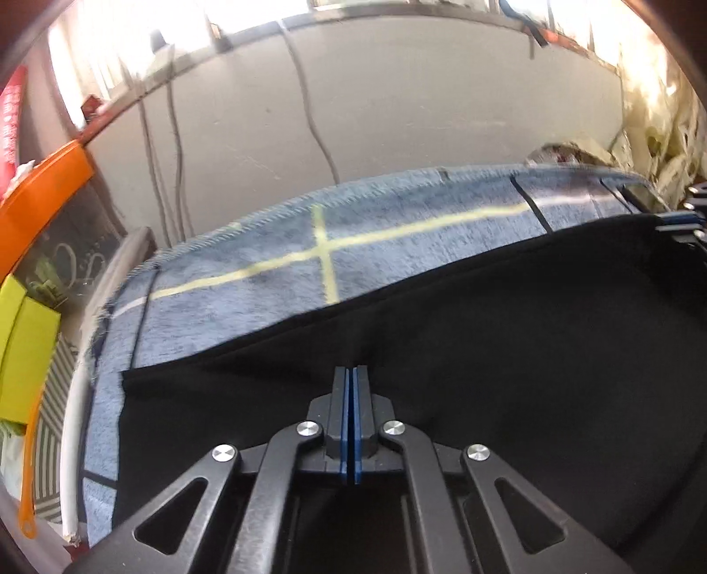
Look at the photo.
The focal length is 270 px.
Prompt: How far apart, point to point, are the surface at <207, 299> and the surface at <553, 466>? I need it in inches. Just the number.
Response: 9.1

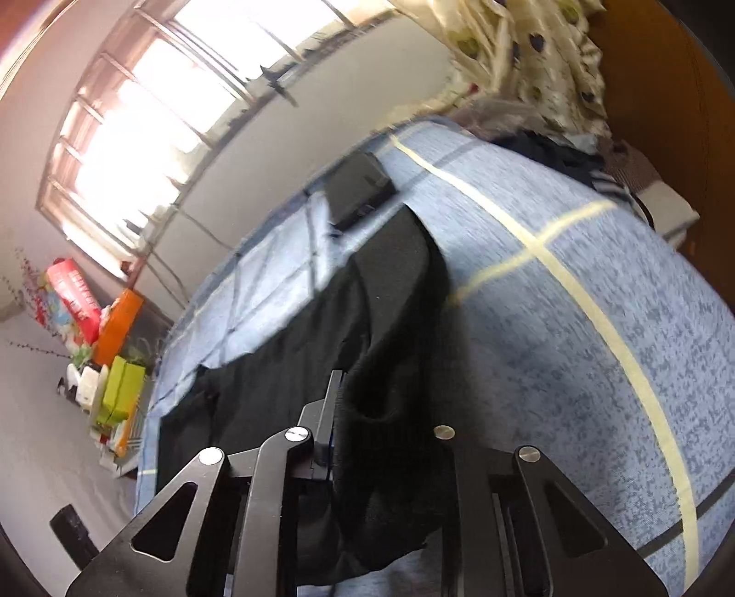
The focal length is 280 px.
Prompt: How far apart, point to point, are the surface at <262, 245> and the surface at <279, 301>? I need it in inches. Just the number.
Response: 6.9

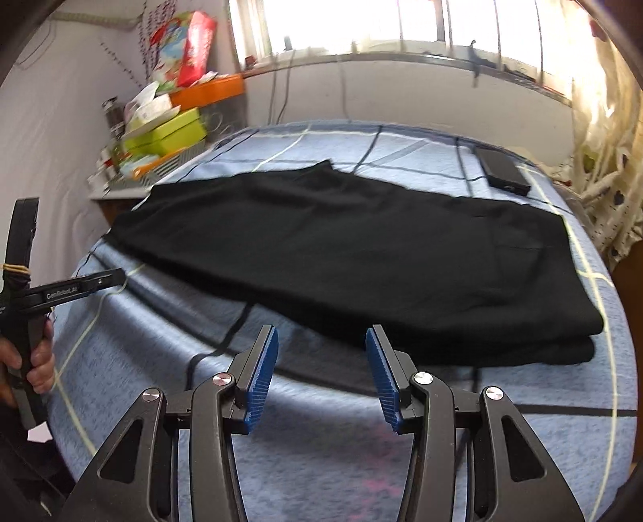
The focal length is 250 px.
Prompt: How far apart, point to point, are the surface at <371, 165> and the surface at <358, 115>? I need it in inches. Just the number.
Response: 16.5

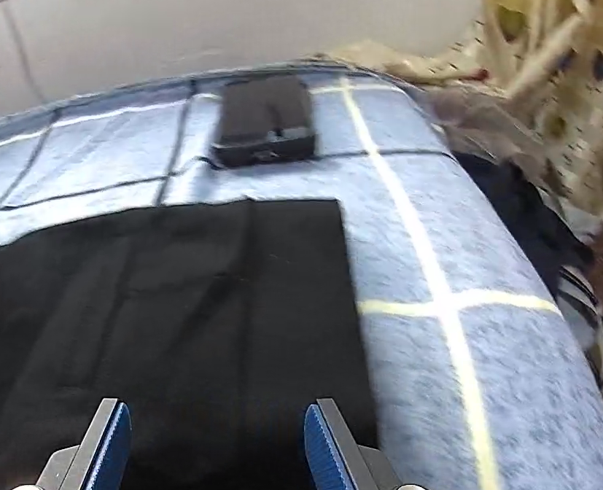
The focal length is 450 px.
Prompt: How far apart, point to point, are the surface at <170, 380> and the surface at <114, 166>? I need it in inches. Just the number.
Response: 10.0

